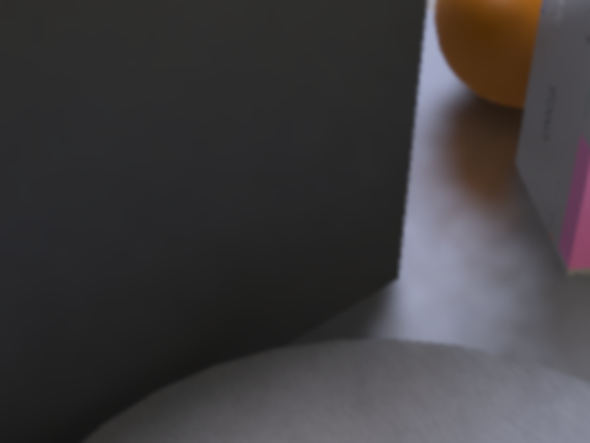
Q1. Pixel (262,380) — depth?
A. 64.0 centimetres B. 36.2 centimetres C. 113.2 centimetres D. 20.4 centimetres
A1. B

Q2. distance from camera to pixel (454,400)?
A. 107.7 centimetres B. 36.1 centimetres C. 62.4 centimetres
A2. B

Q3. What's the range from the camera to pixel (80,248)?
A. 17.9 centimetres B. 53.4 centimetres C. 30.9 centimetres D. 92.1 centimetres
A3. C

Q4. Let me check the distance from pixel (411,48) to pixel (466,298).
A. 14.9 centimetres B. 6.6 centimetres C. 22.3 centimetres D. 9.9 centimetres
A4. D

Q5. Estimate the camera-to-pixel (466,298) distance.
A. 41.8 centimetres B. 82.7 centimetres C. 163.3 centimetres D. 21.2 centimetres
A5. A

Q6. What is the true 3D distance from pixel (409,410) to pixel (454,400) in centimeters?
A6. 1.4 centimetres

